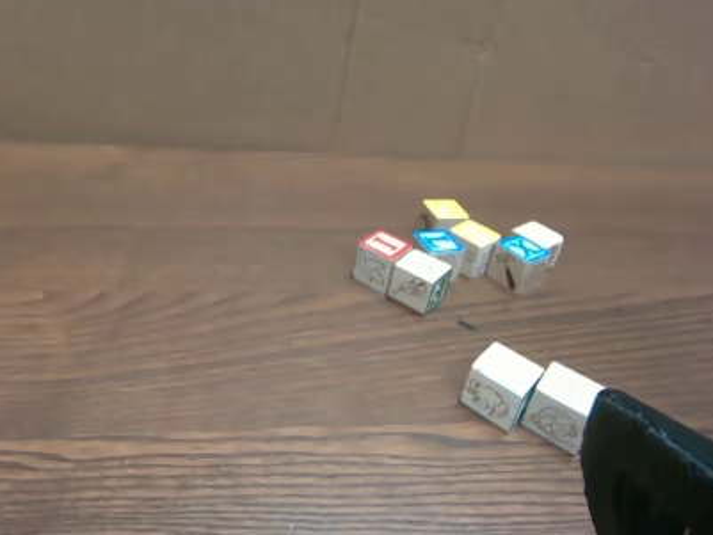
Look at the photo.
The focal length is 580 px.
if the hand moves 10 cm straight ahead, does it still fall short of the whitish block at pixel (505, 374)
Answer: Yes
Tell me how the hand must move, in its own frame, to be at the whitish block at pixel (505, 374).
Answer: Right: 0.13 m / down: 0.14 m / forward: 0.17 m
